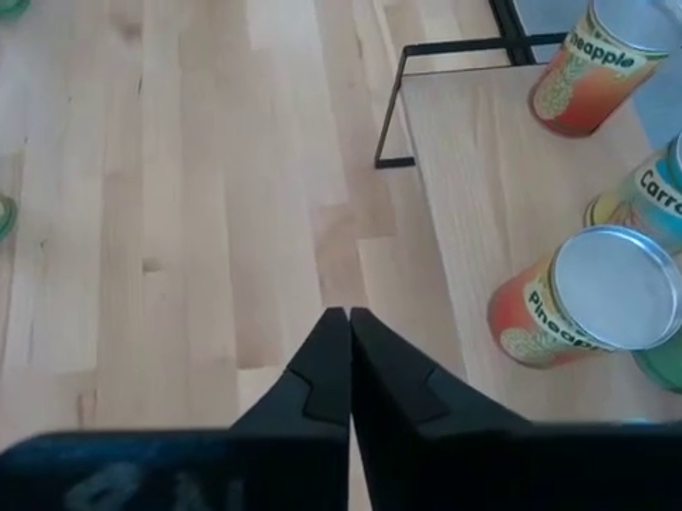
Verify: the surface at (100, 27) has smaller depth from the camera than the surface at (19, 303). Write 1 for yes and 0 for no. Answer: 0
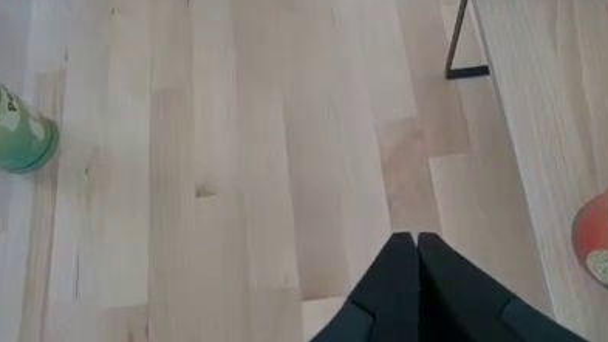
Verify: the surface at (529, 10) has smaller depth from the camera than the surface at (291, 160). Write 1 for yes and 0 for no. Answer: 1
